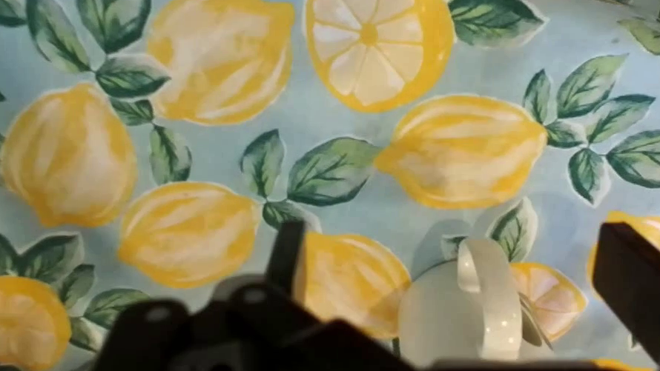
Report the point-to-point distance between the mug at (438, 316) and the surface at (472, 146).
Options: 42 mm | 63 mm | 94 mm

94 mm

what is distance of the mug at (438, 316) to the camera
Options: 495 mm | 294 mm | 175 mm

294 mm

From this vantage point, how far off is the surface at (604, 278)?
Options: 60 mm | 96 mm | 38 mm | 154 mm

154 mm

